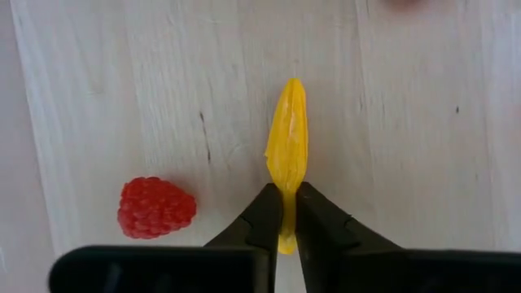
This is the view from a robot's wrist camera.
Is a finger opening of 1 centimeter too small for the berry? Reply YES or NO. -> YES.
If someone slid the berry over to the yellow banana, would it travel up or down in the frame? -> up
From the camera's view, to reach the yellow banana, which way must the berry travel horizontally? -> right
